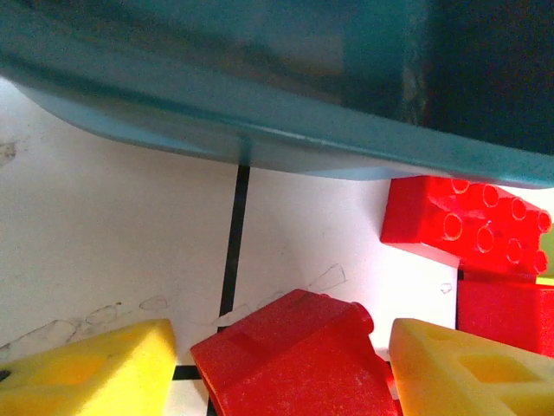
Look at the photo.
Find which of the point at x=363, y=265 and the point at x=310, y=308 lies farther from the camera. point at x=363, y=265
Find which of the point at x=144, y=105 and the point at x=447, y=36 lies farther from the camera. point at x=447, y=36
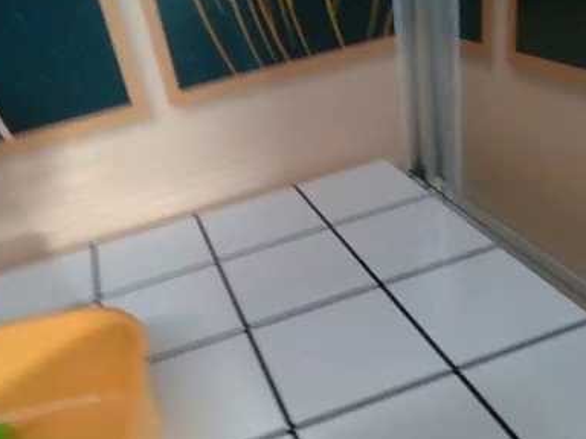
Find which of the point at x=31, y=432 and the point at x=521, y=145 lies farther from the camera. point at x=521, y=145
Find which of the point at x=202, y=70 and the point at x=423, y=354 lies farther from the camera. point at x=202, y=70
